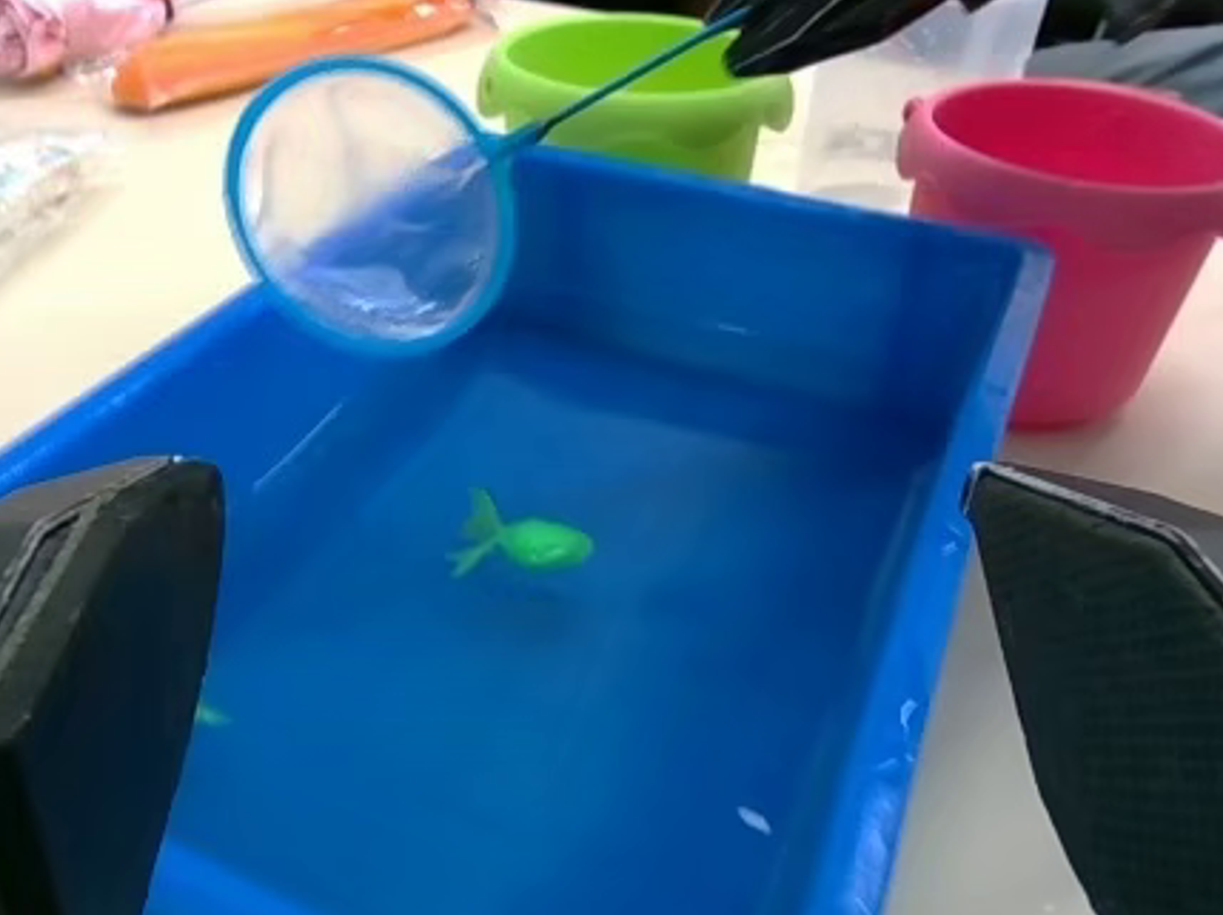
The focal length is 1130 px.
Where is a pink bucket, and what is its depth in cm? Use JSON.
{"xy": [1147, 200], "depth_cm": 31.4}
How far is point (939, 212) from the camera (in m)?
0.344
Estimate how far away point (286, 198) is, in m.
0.286
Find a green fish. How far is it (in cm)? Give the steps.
Pixel: (540, 543)
Edges: (462, 531), (577, 566)
Apparent size = √((577 - 462)² + (566 - 531)²) = 120 px
Real size ≈ 3.5 cm
Depth = focal length · real size / apparent size = 1130 · 3.5 / 120 = 33.0 cm
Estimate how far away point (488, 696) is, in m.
0.274
